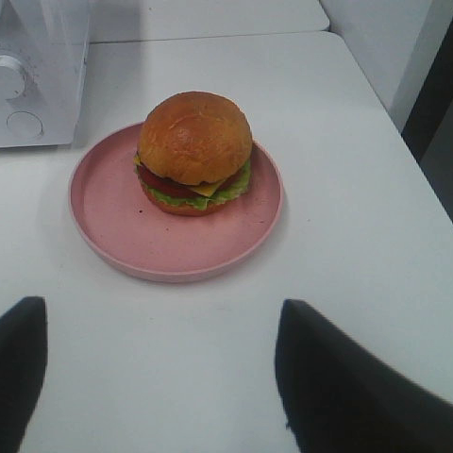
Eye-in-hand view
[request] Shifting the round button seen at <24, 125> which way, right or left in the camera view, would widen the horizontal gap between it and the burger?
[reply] left
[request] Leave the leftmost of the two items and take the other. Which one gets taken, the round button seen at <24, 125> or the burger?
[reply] the burger
